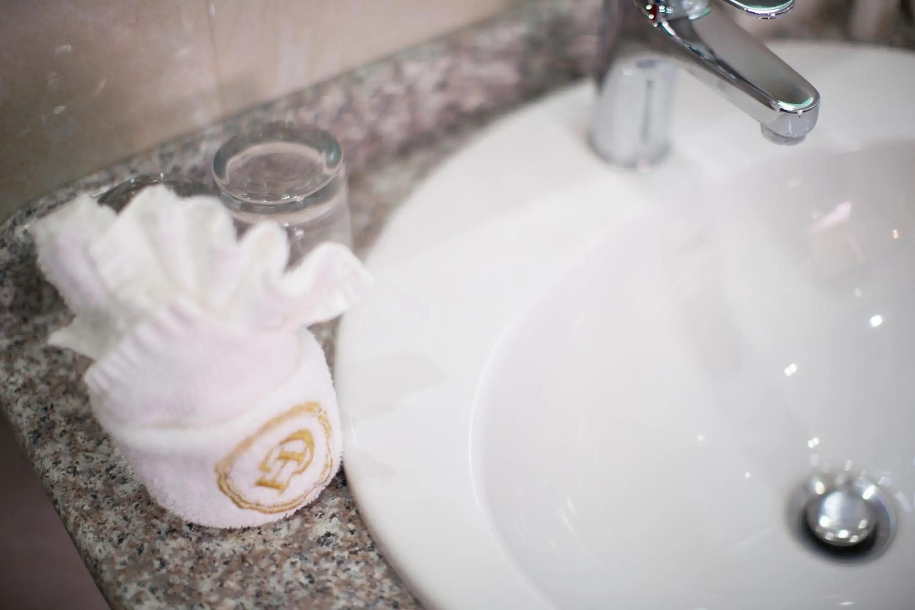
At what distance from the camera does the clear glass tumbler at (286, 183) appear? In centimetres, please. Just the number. 70.5
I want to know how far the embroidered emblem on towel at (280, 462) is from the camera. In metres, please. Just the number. 0.615
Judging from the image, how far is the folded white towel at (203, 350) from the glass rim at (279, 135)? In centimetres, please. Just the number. 20.2
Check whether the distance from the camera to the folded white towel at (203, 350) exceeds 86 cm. no
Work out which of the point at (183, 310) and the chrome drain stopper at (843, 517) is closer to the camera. point at (183, 310)
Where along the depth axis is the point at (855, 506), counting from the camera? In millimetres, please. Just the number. 746
